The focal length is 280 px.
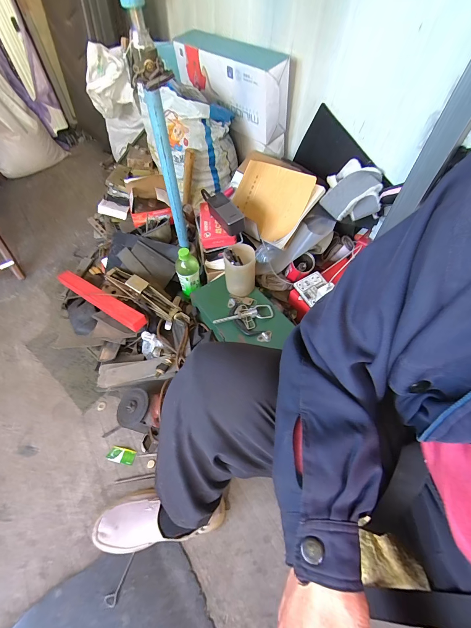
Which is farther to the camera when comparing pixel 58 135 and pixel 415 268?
pixel 58 135

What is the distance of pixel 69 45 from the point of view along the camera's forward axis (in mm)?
923

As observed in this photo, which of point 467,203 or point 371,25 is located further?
point 371,25

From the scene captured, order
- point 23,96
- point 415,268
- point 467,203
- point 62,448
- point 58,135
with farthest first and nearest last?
point 58,135 > point 23,96 > point 62,448 > point 415,268 > point 467,203

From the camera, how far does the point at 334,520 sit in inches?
10.12

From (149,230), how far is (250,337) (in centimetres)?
47.1

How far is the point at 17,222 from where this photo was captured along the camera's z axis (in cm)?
104.3

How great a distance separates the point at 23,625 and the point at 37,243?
3.277ft

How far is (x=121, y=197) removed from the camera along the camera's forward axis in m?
0.909

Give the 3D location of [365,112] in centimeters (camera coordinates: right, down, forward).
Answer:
(28.9, -44.9, 62.9)

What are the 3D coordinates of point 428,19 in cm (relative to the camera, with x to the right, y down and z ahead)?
(30.6, -46.7, 44.8)

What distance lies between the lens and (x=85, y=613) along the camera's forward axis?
498 mm

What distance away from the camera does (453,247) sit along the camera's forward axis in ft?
0.568

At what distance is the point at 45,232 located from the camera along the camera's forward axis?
40.50 inches

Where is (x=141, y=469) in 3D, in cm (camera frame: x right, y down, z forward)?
(-21.3, 35.4, 64.1)

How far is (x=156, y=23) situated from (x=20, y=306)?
1026 mm

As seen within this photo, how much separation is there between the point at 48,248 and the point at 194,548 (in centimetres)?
100.8

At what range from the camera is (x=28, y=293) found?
89.9cm

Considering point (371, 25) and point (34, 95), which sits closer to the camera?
point (371, 25)

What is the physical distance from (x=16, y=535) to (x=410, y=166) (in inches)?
46.04

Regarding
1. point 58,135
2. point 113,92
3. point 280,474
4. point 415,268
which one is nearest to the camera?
point 415,268

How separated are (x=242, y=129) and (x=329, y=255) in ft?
1.477

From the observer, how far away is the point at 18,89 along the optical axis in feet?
3.352
